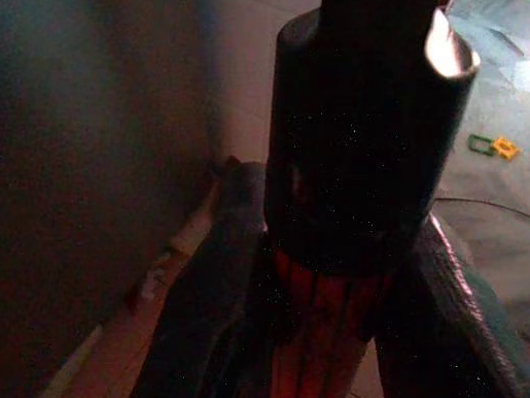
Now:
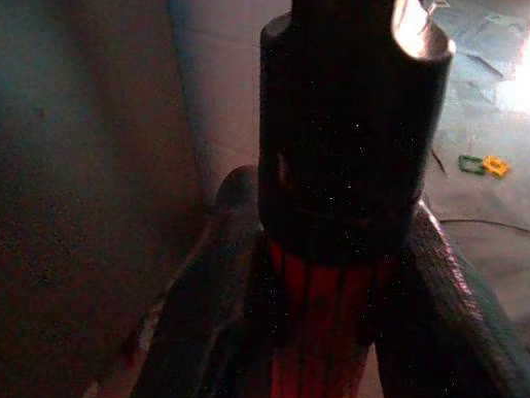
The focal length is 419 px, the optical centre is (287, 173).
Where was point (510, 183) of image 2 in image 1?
[518, 166]
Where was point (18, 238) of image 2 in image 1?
[32, 189]
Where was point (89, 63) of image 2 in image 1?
[108, 17]
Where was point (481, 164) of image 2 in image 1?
[490, 145]
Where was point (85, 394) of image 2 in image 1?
[90, 336]
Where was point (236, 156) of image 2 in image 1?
[248, 119]
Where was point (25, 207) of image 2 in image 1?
[40, 159]
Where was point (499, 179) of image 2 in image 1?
[507, 162]
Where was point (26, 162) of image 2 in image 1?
[42, 115]
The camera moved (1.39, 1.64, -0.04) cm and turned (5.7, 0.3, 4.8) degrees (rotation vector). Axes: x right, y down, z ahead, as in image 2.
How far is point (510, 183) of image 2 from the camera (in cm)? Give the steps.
Match in image 1: (518, 166)
Lens distortion: small
With the camera's turn undone = (518, 166) rotated by (-5.7, -0.3, -4.8) degrees = (516, 188)
Shift in x = 516 - 510 = 6 px, too small to triangulate
Depth ≈ 116.1 cm
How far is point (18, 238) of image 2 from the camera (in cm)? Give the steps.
Match in image 1: (32, 189)
Lens distortion: small
With the camera's turn undone = (32, 189) rotated by (-5.7, -0.3, -4.8) degrees = (30, 253)
Shift in y = 253 - 238 = 15 px
Pixels from centre = 253 - 173 = 80 px
Depth = (focal length * move down - pixels from centre * move ahead) / shift = (419 * 1.64 - 80 * (-0.04)) / 15 = (687.16 - (-3.2)) / 15 = 690.36 / 15 = 46.0 cm
